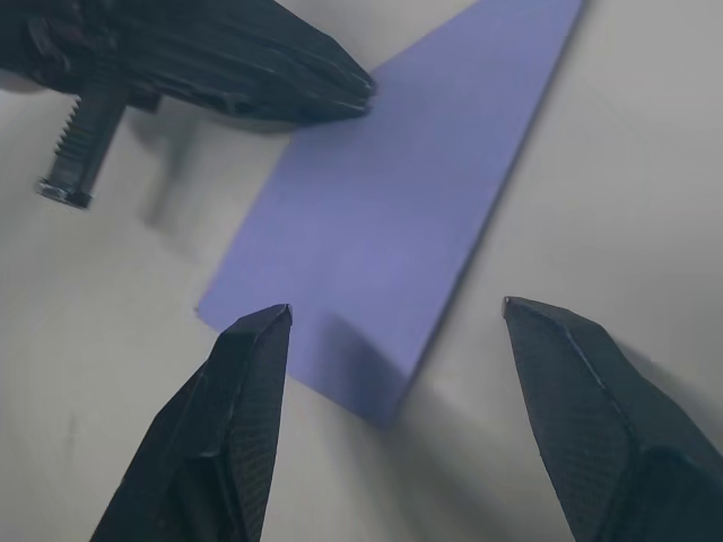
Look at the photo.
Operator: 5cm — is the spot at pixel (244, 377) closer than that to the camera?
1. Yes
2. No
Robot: 2
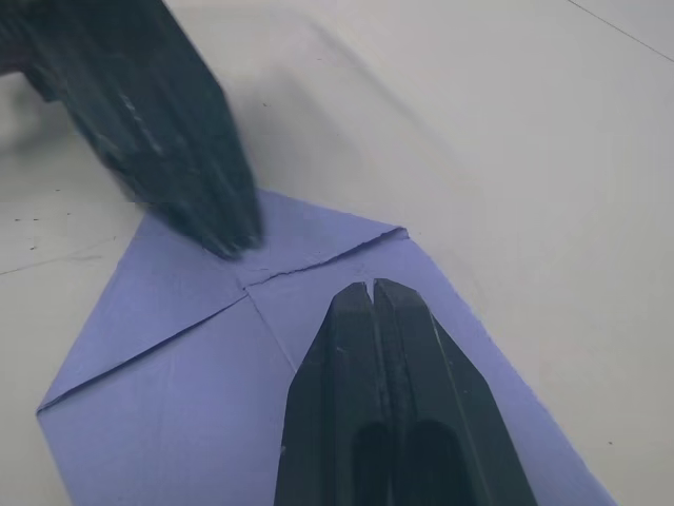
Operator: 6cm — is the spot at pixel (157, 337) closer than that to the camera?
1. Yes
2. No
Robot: 2
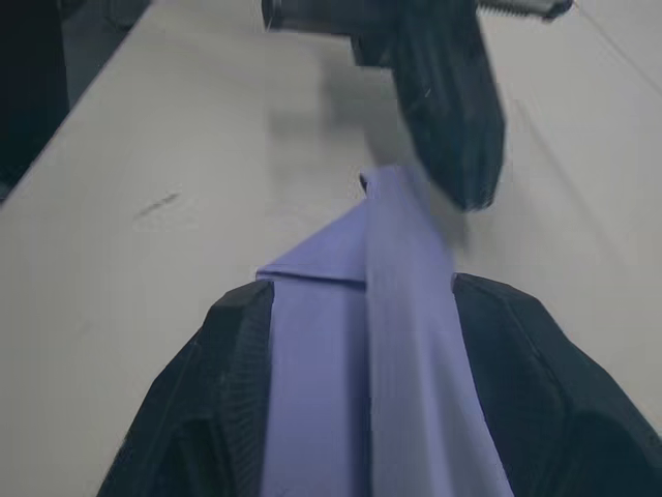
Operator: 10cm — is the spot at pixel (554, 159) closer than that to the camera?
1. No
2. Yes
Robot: 1
